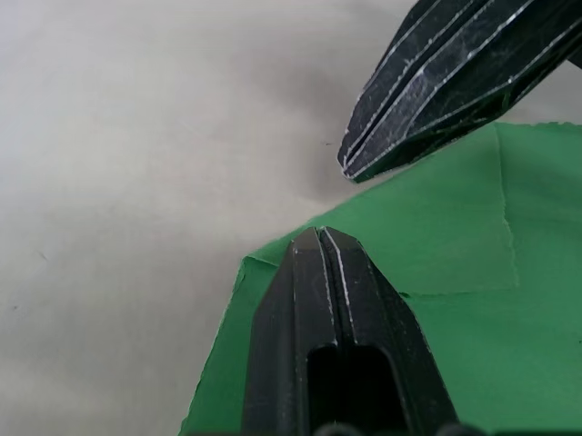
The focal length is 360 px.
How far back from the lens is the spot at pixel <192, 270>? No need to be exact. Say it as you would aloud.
Ten centimetres.
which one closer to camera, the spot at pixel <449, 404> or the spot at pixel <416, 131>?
The spot at pixel <449, 404>.
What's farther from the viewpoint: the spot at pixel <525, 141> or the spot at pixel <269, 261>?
The spot at pixel <525, 141>.
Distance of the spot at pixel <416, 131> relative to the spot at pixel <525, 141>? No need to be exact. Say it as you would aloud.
Seven centimetres.
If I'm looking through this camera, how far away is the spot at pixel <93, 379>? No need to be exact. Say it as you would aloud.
Eight centimetres.
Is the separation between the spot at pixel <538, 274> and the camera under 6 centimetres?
No.
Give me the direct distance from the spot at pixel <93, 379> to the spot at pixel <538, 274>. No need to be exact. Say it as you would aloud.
Twelve centimetres.
